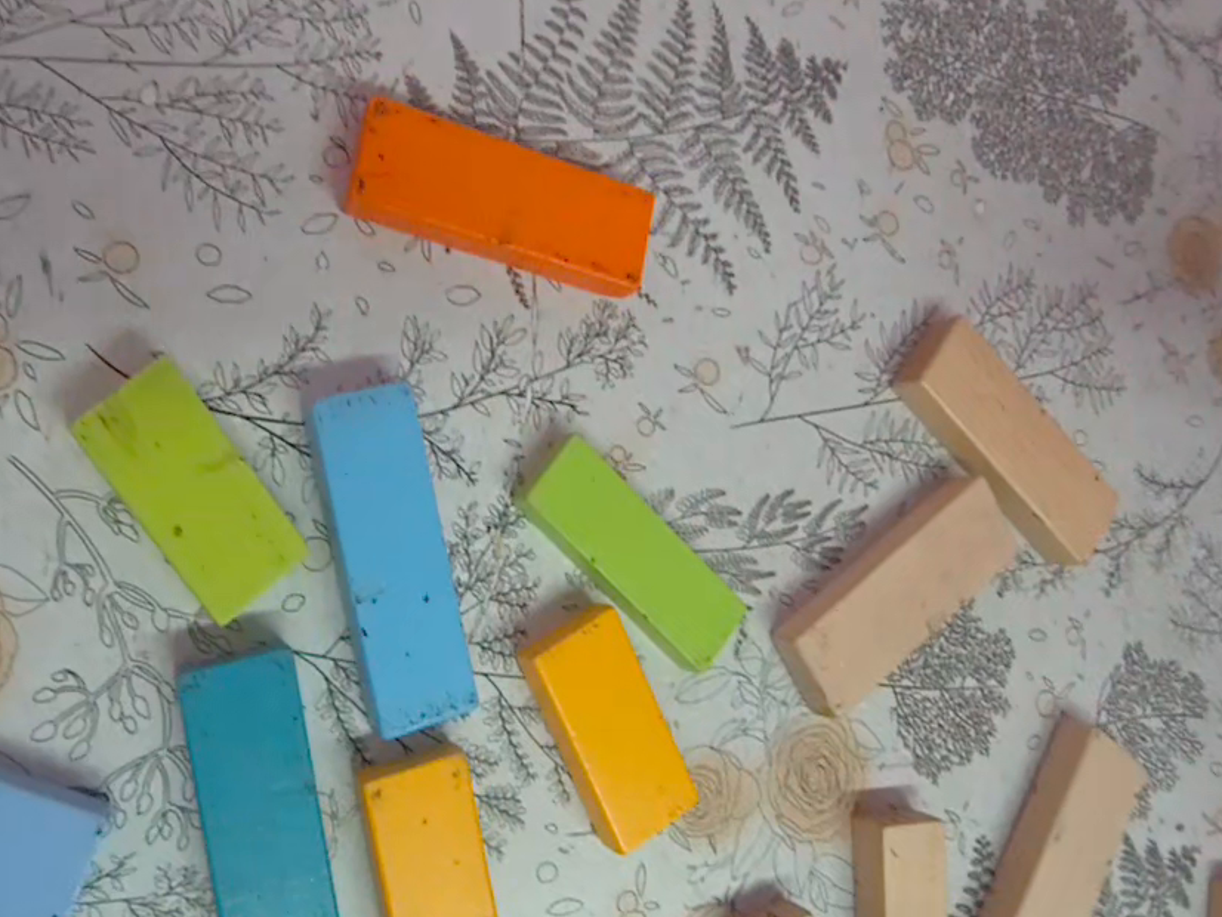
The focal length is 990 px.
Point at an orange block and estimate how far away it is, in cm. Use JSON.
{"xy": [444, 179], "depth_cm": 27.3}
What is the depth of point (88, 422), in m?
0.241
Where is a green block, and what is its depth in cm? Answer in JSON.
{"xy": [591, 512], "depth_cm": 28.5}
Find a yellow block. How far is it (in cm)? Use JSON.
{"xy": [582, 666], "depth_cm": 27.9}
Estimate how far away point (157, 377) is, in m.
0.247
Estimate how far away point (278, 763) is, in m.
0.251
